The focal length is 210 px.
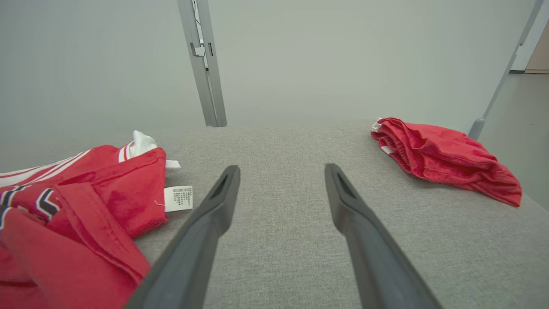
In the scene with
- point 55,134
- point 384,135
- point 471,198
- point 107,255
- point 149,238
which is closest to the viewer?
point 107,255

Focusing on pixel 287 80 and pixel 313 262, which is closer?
pixel 313 262

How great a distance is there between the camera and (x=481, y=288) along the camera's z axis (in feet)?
0.558

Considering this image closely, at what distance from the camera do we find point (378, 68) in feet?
2.219

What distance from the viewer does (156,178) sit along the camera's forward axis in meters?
0.233

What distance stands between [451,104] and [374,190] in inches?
29.13

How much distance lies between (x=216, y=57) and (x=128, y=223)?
1.874 ft

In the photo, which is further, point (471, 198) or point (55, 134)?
point (55, 134)

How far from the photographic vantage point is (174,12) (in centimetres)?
57.8

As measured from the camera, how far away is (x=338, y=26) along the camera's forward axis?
0.612m

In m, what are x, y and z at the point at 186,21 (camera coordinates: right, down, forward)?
(-0.246, -0.372, 0.592)

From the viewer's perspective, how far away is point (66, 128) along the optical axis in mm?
741

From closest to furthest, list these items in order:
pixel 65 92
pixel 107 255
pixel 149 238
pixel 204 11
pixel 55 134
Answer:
pixel 107 255, pixel 149 238, pixel 204 11, pixel 65 92, pixel 55 134

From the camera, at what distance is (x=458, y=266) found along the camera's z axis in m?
0.186

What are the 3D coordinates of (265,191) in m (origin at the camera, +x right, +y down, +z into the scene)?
(-0.010, 0.049, 0.264)

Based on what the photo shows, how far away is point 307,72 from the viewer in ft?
2.219

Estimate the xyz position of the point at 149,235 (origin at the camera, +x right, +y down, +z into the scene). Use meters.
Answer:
(-0.128, 0.085, 0.214)

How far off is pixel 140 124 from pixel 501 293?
910mm

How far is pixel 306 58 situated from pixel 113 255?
2.160 ft

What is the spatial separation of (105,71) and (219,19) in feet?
1.304

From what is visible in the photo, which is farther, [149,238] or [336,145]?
[336,145]

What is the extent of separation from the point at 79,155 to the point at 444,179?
0.511 metres

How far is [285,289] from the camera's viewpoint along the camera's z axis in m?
0.175
